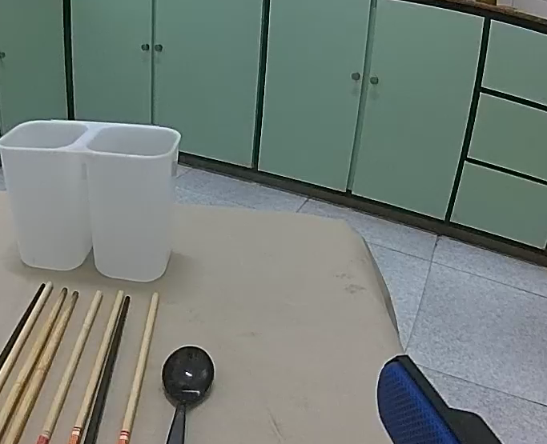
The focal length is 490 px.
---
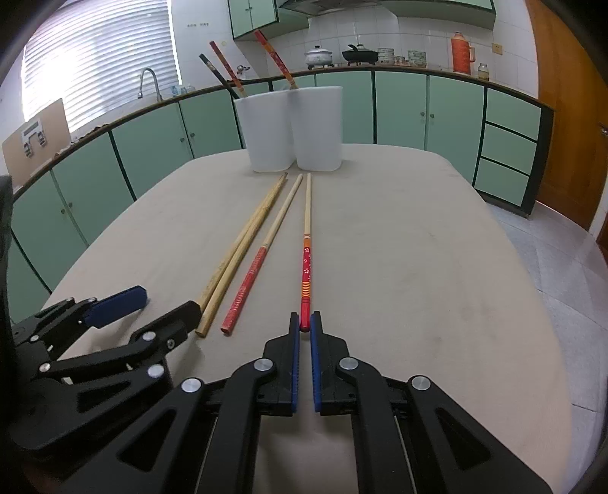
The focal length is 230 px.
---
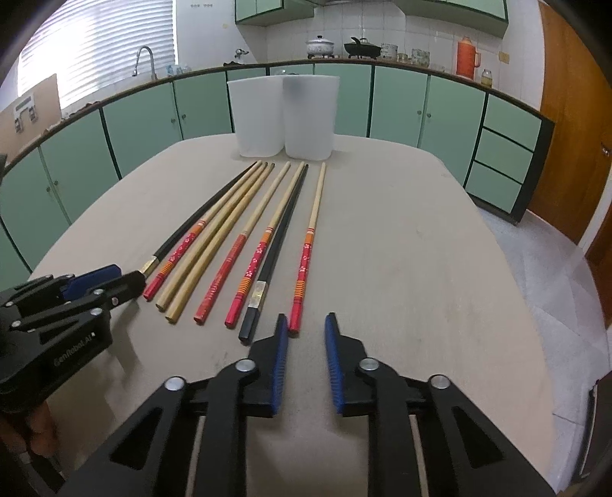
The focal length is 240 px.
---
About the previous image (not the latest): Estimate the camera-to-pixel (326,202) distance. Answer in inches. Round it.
It's 9 inches away.

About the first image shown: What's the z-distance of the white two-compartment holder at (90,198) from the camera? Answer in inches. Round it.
Looks like 15 inches.

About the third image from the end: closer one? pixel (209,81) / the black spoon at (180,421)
I'd say the black spoon at (180,421).

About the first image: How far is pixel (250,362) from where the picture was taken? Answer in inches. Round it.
Roughly 13 inches.

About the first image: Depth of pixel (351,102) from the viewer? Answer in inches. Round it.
62 inches.

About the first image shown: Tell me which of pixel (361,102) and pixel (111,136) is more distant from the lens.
Pixel (361,102) is further away.

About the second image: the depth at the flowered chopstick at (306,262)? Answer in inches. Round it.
I'd estimate 7 inches.

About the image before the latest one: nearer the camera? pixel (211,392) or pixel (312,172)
pixel (211,392)

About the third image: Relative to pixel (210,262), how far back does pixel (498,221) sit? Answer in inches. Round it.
37 inches.

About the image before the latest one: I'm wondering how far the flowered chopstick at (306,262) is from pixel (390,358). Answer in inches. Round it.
Roughly 3 inches.

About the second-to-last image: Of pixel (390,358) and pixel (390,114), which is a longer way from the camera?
Pixel (390,114) is the farther one.

